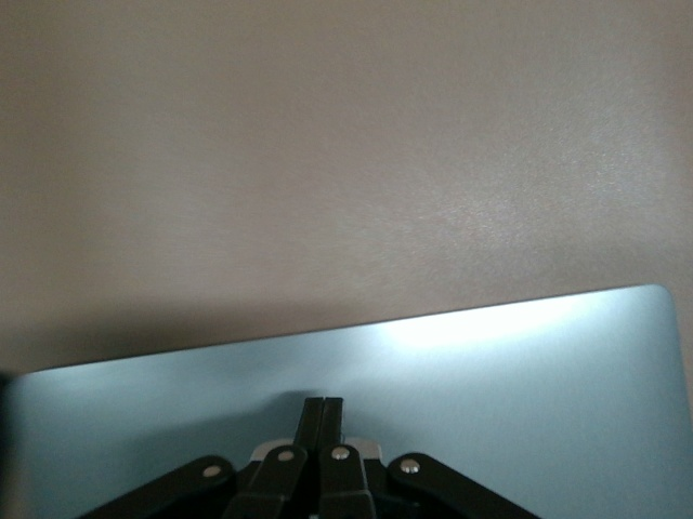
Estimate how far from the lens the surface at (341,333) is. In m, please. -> roughly 0.196 m
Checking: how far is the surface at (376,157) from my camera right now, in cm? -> roughly 20.4 cm
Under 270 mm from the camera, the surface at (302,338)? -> yes
